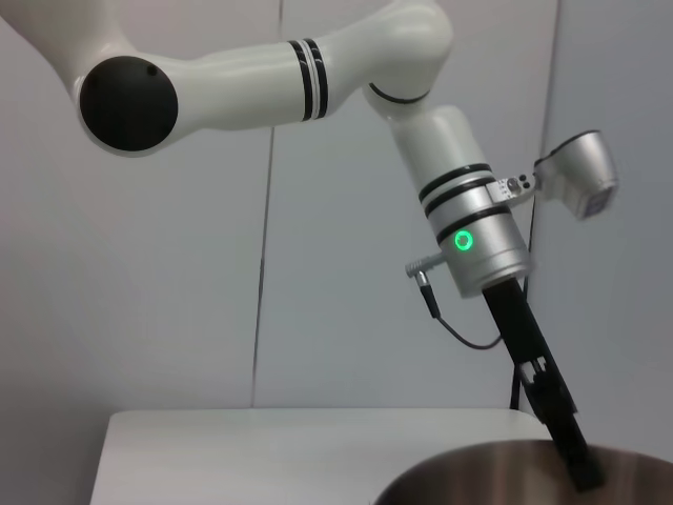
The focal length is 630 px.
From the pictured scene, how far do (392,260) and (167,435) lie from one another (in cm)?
37.9

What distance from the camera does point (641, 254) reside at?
76.3 centimetres

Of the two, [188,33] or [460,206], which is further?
[188,33]

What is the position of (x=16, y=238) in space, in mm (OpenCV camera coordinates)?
(-391, -19, 768)

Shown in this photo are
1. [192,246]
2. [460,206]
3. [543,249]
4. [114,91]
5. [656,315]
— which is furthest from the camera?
[543,249]

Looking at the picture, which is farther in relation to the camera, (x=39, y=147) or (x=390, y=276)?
(x=390, y=276)

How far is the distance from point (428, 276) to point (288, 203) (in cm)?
23.4

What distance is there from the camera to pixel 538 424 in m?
0.926

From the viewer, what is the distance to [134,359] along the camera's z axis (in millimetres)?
823

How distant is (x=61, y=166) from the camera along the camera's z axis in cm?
77.5

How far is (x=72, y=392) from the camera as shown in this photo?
80.4 cm

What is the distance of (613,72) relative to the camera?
32.56 inches

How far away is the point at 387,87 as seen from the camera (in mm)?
479

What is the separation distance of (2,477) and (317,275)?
1.523 ft

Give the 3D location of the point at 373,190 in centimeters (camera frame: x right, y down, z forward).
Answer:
(4.3, -8.9, 89.3)

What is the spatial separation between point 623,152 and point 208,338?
58.2cm

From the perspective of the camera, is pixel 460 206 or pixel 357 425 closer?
pixel 460 206

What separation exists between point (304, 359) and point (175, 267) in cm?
21.8

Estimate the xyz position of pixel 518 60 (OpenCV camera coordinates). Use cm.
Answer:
(25.5, -28.2, 93.4)

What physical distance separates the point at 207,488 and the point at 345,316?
341 mm

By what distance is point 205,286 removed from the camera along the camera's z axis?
84.1cm

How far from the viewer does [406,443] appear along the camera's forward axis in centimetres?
79.5

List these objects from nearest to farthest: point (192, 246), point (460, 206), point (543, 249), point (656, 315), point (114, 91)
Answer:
1. point (114, 91)
2. point (460, 206)
3. point (656, 315)
4. point (192, 246)
5. point (543, 249)
